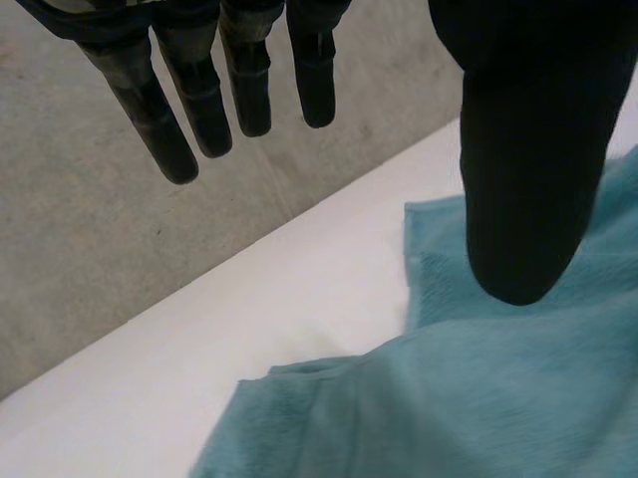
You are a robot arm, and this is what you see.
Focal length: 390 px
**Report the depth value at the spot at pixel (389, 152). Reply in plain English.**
Close to 78.3 centimetres.

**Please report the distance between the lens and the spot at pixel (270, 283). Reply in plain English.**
Close to 54.3 centimetres.

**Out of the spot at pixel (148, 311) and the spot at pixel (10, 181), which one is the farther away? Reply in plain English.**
That would be the spot at pixel (148, 311).

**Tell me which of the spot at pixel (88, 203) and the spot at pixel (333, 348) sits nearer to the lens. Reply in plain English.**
The spot at pixel (333, 348), by the look of it.

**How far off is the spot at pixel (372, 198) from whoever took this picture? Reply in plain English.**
Depth: 65.1 centimetres.

